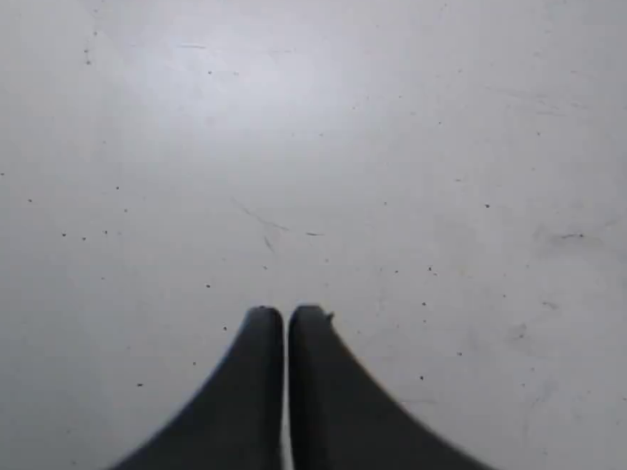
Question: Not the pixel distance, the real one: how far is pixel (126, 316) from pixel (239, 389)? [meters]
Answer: Approx. 0.179 m.

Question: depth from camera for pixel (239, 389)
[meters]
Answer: Approx. 0.086 m.

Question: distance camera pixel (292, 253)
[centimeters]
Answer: Approx. 26.4 cm.

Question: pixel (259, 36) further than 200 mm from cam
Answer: Yes.

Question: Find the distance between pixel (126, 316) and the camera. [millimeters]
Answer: Approx. 253 mm.

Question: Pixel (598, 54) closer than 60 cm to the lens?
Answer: Yes.

